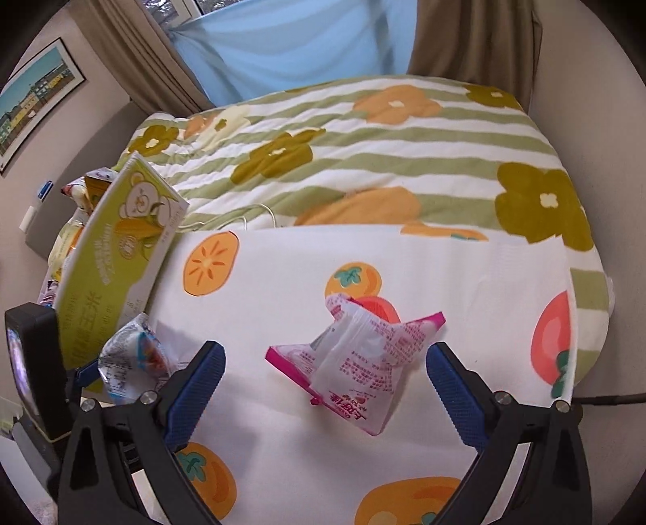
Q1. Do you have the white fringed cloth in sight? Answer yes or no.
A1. no

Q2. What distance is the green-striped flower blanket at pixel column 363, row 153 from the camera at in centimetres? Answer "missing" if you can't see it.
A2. ~58.5 centimetres

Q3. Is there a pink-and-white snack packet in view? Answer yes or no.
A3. yes

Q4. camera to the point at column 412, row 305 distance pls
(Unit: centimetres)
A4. ~19.3 centimetres

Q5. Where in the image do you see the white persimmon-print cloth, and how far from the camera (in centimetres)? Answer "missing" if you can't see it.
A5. column 306, row 266, 24.4 centimetres

